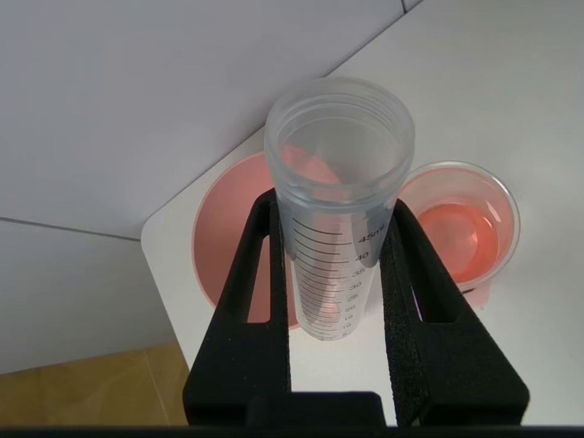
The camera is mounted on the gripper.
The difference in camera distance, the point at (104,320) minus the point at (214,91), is 32.6 cm.
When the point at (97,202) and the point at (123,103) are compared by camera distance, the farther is the point at (97,202).
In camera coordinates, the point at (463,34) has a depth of 35.7 cm.
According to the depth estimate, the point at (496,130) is 33.4 cm from the camera.
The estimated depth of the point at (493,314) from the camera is 31.3 cm.
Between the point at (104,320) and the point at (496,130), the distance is 65.2 cm.
